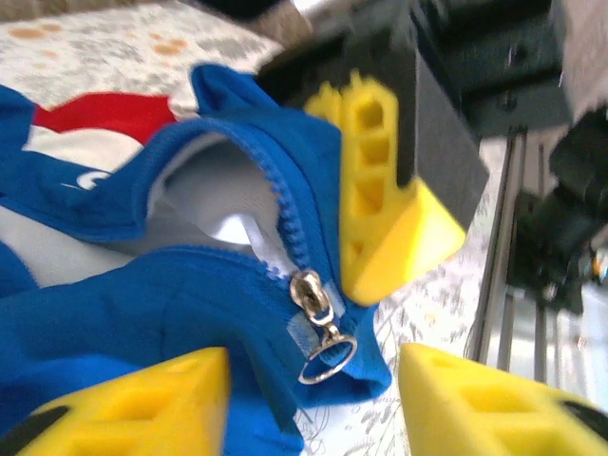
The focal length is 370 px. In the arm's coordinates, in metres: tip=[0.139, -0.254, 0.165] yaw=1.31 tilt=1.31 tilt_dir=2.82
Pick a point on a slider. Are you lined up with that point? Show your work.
Slider: at (310, 294)
Going straight down, the gripper lands at: (314, 364)
Error right in the image ≈ -0.003 m
Error up in the image ≈ 0.013 m
Image right, in the arm's axes = (cos(yaw), sin(yaw)) = (cos(1.31), sin(1.31)) = (0.258, 0.966)
Image up, in the arm's axes = (-sin(yaw), cos(yaw)) = (-0.966, 0.258)
Move = error right × image right + error up × image up = -0.003 × (0.258, 0.966) + 0.013 × (-0.966, 0.258) = (-0.013, 0.000) m
Target = tip + move = (0.139, -0.254) + (-0.013, 0.000) = (0.126, -0.254) m
Length of the move = √((-0.013)² + 0.000²) = 0.013 m
Lined up (within 0.02 m)? 0.013 < 0.02, so yes
